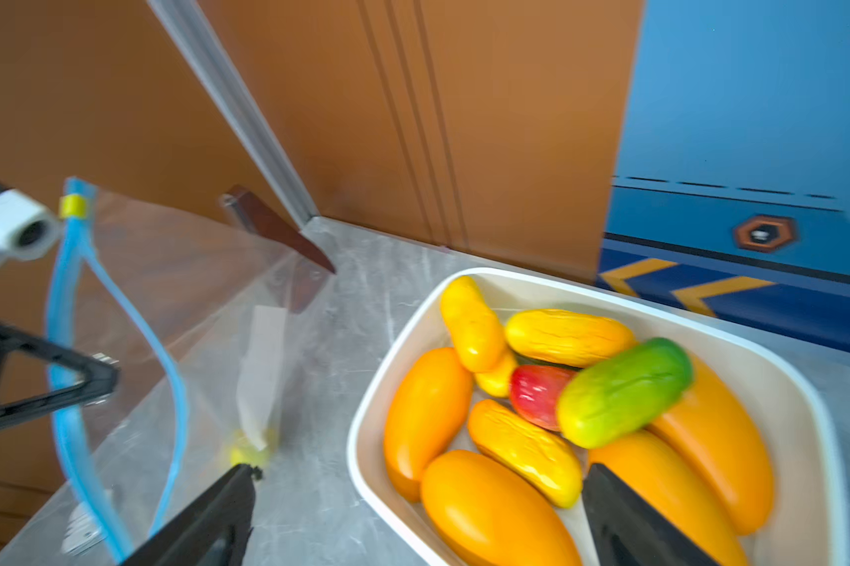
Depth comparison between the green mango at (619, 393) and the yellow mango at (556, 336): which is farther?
The yellow mango.
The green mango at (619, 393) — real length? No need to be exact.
12 cm.
